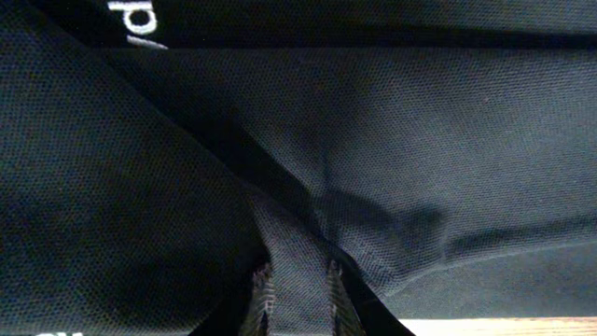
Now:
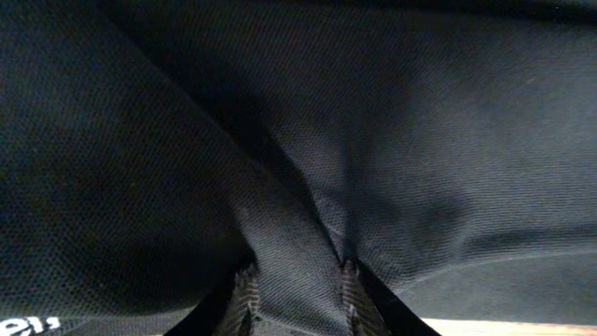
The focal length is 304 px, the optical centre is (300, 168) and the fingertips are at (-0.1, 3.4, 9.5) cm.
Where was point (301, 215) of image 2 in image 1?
[298, 228]
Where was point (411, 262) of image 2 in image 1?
[403, 264]
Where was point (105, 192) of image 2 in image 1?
[121, 221]
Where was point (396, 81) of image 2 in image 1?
[370, 106]
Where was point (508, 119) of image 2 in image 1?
[474, 132]
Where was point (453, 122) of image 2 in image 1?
[426, 138]
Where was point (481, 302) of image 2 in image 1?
[474, 301]
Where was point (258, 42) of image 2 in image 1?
[247, 82]
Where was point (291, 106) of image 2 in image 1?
[280, 133]
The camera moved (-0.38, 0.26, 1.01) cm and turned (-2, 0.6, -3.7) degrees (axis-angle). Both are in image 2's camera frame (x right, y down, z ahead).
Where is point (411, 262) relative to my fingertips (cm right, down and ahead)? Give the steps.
In image 1: (403, 264)
Lens distortion: small
With the camera's turn undone = (403, 264) rotated by (2, -0.6, 3.7) degrees = (392, 258)
Shift in x = 392 - 411 = -19 px
Pixels from centre = 392 - 300 = 92 px
Depth = (focal length * move right - pixels from centre * move ahead) / shift = (304 * (-0.38) - 92 * 1.01) / (-19) = (-115.52 - 92.92) / (-19) = -208.44 / (-19) = 11.0 cm
Right of the camera = (x - centre x) * depth / focal length = (411 - 300) * 11.0 / 304 = 4.0 cm
Down from the camera = (y - centre y) * depth / focal length = (262 - 168) * 11.0 / 304 = 3.4 cm
From the fingertips = (right, down, depth) - fingertips = (4.0, 3.4, 11.0) - (-0.1, 3.4, 9.5) = (4.1, 0.0, 1.5) cm
Between the fingers? maybe
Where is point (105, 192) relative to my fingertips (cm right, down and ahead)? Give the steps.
In image 1: (121, 221)
Lens distortion: small
With the camera's turn undone = (121, 221) rotated by (2, -0.6, 3.7) degrees = (115, 199)
Shift in x = 115 - 105 = 10 px
Pixels from centre = 115 - 300 = -185 px
Depth = (focal length * move right - pixels from centre * move ahead) / shift = (304 * (-0.38) - (-185) * 1.01) / 10 = (-115.52 - (-186.85)) / 10 = 71.33 / 10 = 7.1 cm
Right of the camera = (x - centre x) * depth / focal length = (105 - 300) * 7.1 / 304 = -4.6 cm
Down from the camera = (y - centre y) * depth / focal length = (192 - 168) * 7.1 / 304 = 0.6 cm
From the fingertips = (right, down, depth) - fingertips = (-4.6, 0.6, 7.1) - (-0.1, 3.4, 9.5) = (-4.5, -2.8, -2.4) cm
Between the fingers? no
